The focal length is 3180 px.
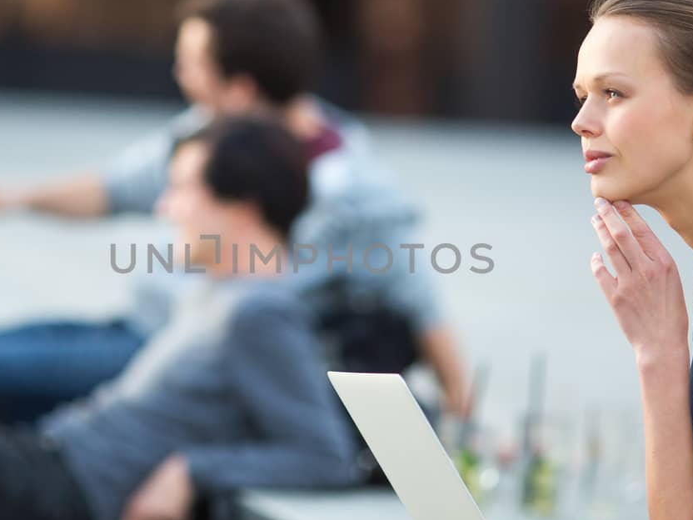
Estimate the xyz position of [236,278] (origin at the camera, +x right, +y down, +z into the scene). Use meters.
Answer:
(-0.22, 0.04, 6.46)

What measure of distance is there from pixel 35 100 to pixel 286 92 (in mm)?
24815

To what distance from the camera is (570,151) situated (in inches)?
1076

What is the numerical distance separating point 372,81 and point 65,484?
2880cm

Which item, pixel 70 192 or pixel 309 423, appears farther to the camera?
pixel 70 192

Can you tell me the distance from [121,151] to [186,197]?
660 inches

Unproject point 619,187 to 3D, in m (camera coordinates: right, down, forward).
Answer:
(0.31, -0.08, 3.60)

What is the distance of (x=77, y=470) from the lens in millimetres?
6302

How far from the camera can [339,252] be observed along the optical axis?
748 cm

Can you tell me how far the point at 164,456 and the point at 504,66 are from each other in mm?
23256

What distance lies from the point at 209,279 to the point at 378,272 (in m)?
1.02

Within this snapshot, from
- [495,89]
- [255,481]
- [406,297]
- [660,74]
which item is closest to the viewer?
[660,74]

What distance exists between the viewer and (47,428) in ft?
21.6

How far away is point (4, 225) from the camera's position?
15523mm

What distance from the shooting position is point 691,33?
3.50 m

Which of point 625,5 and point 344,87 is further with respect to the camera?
point 344,87

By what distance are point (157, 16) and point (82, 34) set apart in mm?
884

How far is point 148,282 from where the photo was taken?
8157 millimetres

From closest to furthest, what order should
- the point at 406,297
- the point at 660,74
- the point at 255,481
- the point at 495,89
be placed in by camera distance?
the point at 660,74
the point at 255,481
the point at 406,297
the point at 495,89

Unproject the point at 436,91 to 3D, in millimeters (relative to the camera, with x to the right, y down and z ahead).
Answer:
(994, -1856, 34984)

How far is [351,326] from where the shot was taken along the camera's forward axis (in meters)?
7.35

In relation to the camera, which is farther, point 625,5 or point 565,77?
point 565,77

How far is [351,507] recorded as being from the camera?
6400 mm
